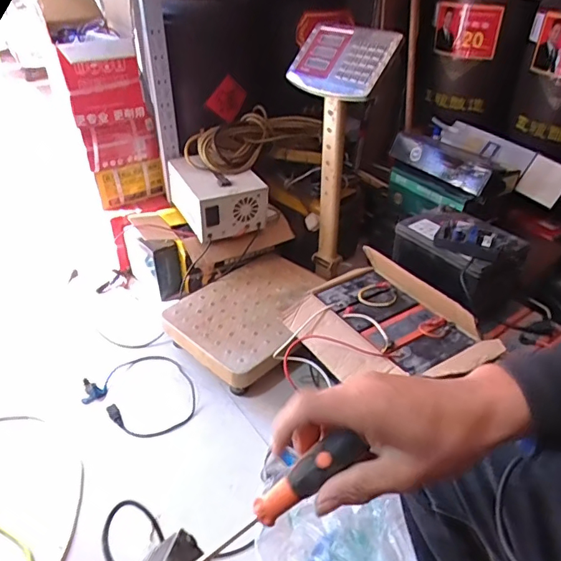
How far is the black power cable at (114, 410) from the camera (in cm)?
114.4
